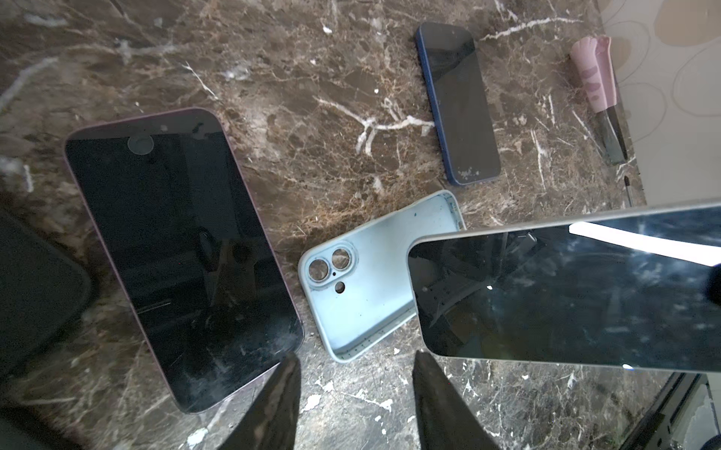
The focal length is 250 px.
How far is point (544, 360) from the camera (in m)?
0.130
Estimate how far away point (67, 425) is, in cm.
11.5
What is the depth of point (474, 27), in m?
0.280
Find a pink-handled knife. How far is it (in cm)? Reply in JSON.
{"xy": [598, 85], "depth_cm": 35.7}
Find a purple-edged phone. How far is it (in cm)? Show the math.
Location: (175, 250)
Opposite edges: (133, 119), (248, 383)
Span in pixels = sqrt((248 - 133)^2 + (383 - 119)^2) = 288 px
Real span ≈ 14.6 cm
Depth = focal length * real span / span in pixels = 250 * 14.6 / 288 = 12.7 cm
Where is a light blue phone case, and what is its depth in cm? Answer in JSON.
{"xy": [374, 287], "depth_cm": 18.9}
